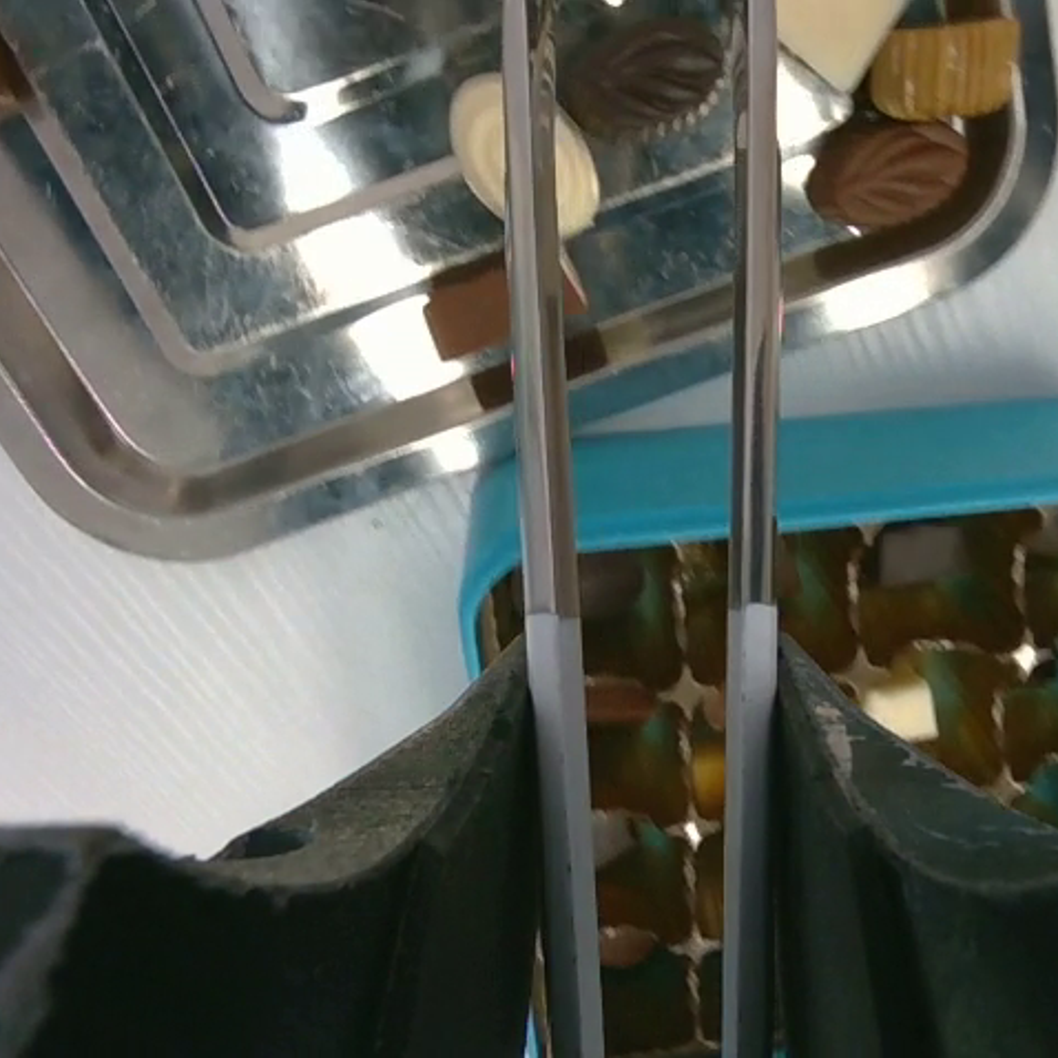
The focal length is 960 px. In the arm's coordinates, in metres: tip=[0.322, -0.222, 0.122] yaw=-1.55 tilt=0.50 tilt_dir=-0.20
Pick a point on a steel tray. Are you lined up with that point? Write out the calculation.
Steel tray: at (160, 251)
Where the gripper would land: (623, 506)
Error right in the image ≈ -0.102 m
Error up in the image ≈ 0.050 m
Image right, in the arm's axes = (cos(yaw), sin(yaw)) = (cos(-1.55), sin(-1.55)) = (0.021, -1.000)
Image up, in the arm's axes = (-sin(yaw), cos(yaw)) = (1.000, 0.021)
Move = error right × image right + error up × image up = -0.102 × (0.021, -1.000) + 0.050 × (1.000, 0.021) = (0.048, 0.103) m
Goal = tip + move = (0.322, -0.222) + (0.048, 0.103) = (0.370, -0.119) m
Length of the move = √(0.048² + 0.103²) = 0.114 m
Lined up (within 0.02 m)? 0.114 ≥ 0.02, so no
